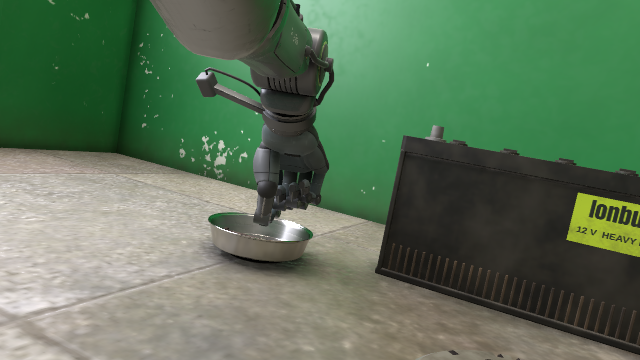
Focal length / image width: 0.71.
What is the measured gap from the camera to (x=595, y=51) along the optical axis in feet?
2.94

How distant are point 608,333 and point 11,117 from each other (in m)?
1.33

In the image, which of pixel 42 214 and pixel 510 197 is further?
pixel 42 214

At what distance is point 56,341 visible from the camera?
13.48 inches

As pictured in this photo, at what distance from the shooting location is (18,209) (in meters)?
0.66

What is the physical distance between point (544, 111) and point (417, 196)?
46.2 centimetres

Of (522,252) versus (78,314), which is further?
(522,252)

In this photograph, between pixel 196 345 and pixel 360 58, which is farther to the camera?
pixel 360 58

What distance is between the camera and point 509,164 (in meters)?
0.59

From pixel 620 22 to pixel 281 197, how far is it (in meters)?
0.75

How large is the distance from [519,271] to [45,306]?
20.91 inches

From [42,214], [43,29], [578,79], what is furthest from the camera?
[43,29]

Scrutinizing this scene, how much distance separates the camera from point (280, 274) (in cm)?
59.0

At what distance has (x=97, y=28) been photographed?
1328mm

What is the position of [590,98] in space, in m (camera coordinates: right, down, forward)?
(0.530, -0.160, 0.902)

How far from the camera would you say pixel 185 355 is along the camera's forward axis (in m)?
0.36

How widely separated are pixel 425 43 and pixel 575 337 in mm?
697

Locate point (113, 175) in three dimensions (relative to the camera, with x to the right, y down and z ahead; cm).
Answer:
(-48.0, -1.0, 107.0)

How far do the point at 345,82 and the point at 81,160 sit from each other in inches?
28.07

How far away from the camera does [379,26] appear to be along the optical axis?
1.09 metres

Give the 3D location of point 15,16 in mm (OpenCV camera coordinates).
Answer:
(-746, -401, 1129)

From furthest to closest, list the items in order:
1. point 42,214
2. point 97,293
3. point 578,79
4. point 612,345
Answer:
point 578,79 > point 42,214 > point 612,345 > point 97,293

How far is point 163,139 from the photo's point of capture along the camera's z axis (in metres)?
1.39
